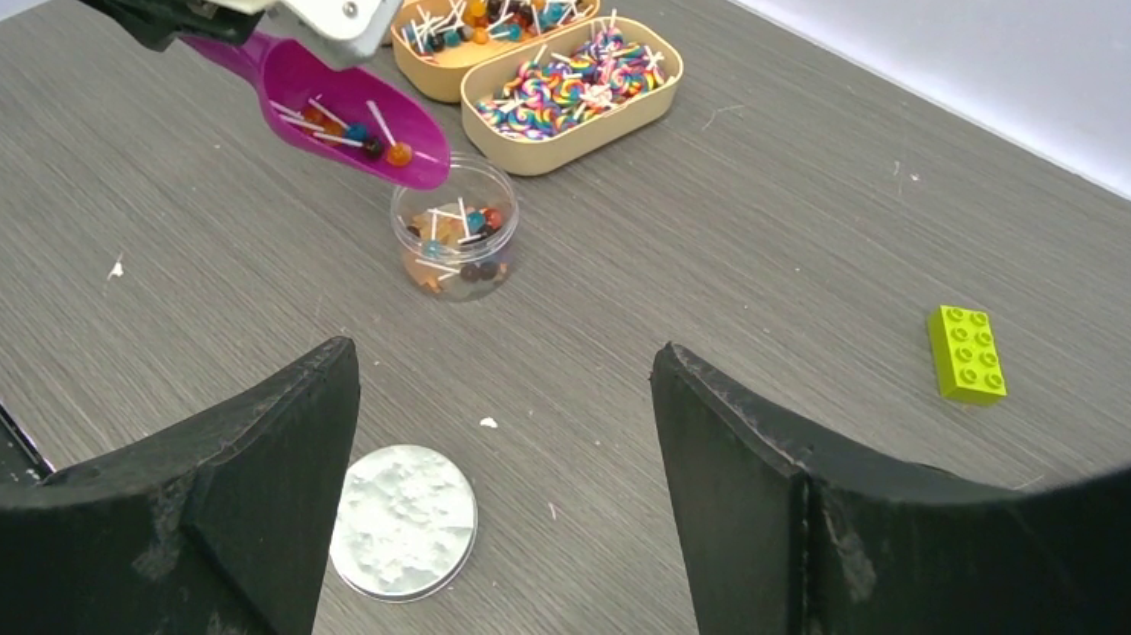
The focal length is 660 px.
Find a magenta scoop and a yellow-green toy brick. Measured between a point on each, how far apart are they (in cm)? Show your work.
Magenta scoop: at (338, 116), depth ≈ 38.7 cm
Yellow-green toy brick: at (966, 354), depth ≈ 43.4 cm
Gap across the image ≈ 42.9 cm
Depth gap = 43.4 − 38.7 = 4.7 cm
Distance = √(gap across the image² + depth gap²) = √(42.9² + 4.7²) = 43.2 cm
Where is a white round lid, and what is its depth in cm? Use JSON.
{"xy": [402, 521], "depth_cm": 36.3}
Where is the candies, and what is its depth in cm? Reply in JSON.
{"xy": [571, 84], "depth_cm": 54.8}
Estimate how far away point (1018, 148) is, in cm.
58.1
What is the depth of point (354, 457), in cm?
39.1
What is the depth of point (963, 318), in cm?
44.8
